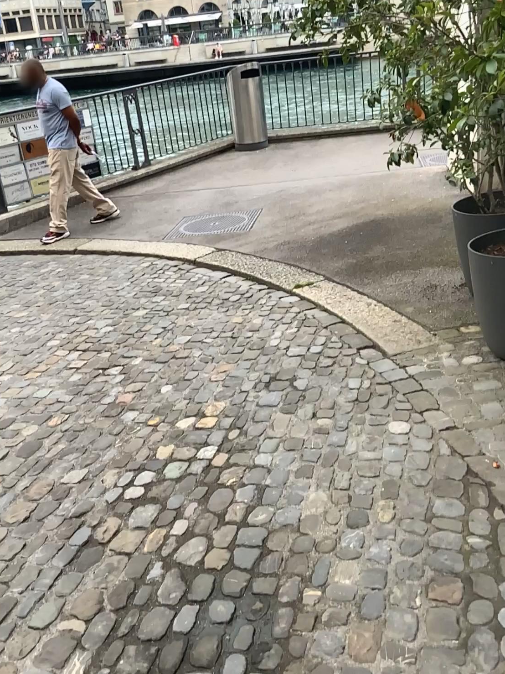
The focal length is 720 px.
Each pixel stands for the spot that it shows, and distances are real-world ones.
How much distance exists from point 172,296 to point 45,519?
2.46 metres

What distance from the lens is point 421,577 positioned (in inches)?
84.8

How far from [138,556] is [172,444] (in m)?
0.71

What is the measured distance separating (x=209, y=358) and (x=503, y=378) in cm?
149

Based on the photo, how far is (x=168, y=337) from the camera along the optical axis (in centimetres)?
422

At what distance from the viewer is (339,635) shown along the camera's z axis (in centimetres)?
198

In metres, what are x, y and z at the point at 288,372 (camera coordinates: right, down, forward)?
(0.18, 0.17, 3.58)

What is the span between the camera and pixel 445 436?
112 inches

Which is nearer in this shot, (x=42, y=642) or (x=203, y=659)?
(x=203, y=659)

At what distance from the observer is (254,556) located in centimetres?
233

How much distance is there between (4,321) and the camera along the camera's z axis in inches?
189

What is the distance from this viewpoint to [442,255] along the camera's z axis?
4860mm

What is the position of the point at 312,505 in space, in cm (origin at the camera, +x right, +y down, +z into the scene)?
(21, 58, 253)

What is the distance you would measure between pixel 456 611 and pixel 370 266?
3.17 meters

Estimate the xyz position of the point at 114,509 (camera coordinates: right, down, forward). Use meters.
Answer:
(-0.50, 0.62, 2.66)

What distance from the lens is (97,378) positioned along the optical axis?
3.79m

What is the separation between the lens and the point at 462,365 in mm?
3401

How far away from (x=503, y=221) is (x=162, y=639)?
268 centimetres

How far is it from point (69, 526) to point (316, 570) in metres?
0.92
